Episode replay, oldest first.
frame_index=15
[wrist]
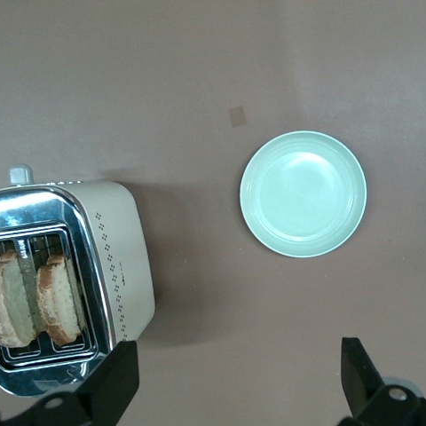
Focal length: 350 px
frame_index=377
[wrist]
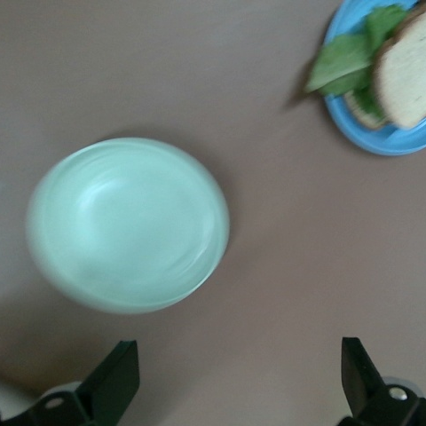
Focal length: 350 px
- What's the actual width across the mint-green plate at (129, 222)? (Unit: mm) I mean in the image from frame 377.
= 229
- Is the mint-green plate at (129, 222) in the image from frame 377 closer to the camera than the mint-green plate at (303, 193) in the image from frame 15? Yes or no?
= Yes
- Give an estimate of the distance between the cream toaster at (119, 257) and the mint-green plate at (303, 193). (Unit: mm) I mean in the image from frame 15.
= 288
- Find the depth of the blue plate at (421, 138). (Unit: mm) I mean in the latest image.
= 432
